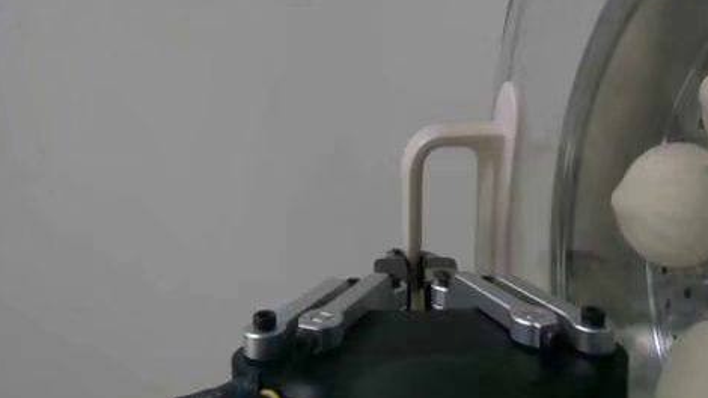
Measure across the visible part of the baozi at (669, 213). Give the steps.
Actual span: about 7.5 cm
Edges: (669, 143), (669, 267)
Span in the image = 267 - 143 = 124 px
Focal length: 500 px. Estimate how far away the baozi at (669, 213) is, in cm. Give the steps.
Distance = focal length * actual span / span in the image = 500 * 7.5 / 124 = 30.2 cm
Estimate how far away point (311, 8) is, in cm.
55.9
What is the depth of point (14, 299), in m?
0.599
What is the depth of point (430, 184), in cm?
57.8
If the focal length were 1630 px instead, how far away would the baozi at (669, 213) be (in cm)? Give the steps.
Distance = focal length * actual span / span in the image = 1630 * 7.5 / 124 = 98.6 cm
